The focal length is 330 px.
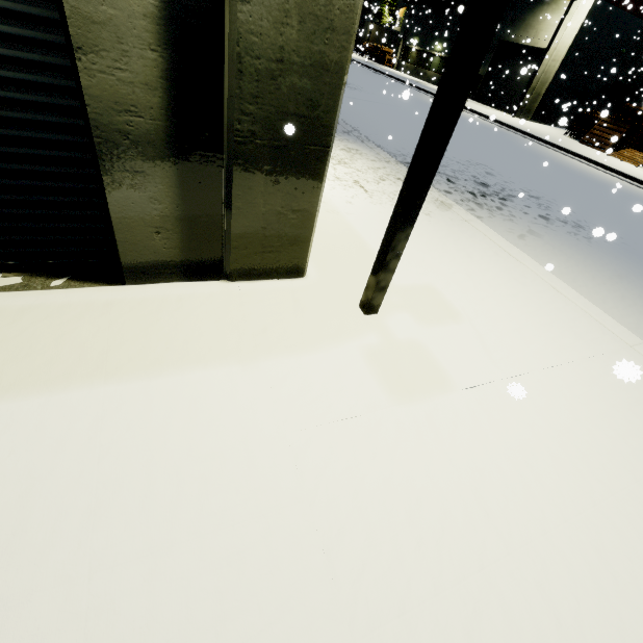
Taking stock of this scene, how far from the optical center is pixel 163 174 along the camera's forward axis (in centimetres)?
301

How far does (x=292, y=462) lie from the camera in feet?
8.04

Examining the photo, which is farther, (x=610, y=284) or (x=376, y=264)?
(x=610, y=284)

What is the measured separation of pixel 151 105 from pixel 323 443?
9.81ft

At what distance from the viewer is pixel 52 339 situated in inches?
110

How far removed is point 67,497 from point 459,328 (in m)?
3.92

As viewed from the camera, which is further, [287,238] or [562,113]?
[562,113]

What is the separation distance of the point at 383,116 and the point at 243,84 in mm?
15785

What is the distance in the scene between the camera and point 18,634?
159 centimetres

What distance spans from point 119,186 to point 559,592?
4527 millimetres

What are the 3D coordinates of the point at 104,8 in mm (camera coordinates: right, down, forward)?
(-1439, -2075, 2202)

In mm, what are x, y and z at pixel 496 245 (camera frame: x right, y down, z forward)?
(3324, -1452, 6268)

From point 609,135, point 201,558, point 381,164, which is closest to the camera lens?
point 201,558

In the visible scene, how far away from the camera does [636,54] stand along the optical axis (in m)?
26.2

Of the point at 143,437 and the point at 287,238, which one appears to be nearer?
the point at 143,437

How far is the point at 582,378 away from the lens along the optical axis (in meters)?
3.84

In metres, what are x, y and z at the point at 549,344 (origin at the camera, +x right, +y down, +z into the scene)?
(2.90, 0.30, 4.20)

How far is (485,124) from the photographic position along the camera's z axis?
2146 centimetres

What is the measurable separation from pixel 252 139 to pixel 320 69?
2.58 ft

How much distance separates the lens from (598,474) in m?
2.91

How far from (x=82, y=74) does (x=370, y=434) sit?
3.45m

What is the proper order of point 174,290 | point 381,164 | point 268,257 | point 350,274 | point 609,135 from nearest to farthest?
point 174,290, point 268,257, point 350,274, point 381,164, point 609,135

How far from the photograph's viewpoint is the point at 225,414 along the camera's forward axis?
261 cm
